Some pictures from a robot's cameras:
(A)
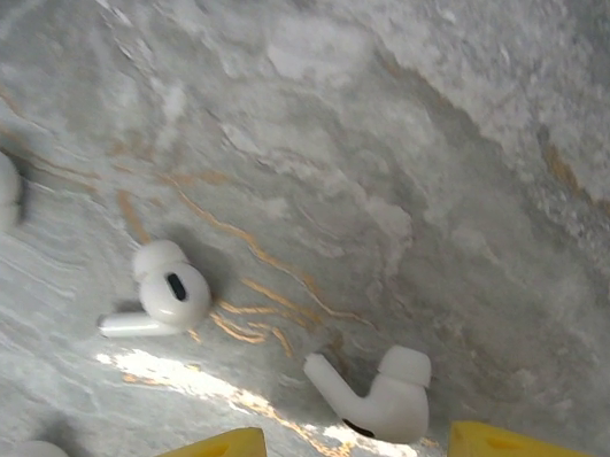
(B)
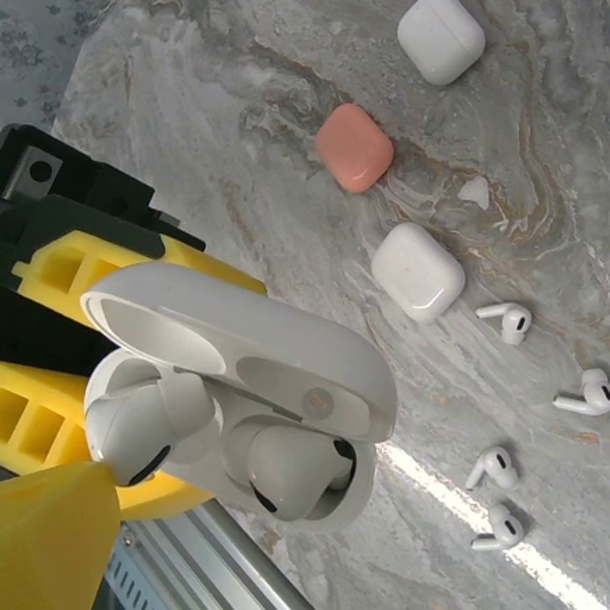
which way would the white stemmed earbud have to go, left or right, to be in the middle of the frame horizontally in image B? left
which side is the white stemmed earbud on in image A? left
